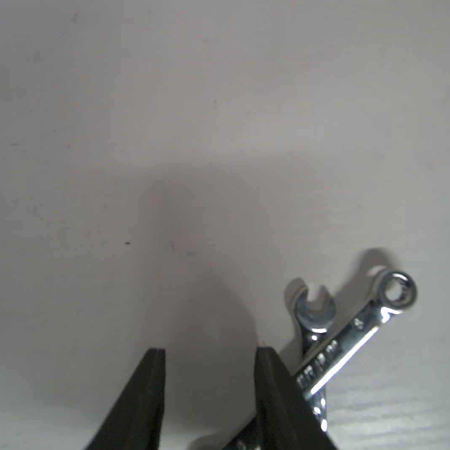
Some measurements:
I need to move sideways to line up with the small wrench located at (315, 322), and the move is 36 mm to the right.
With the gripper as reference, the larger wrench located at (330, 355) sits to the right.
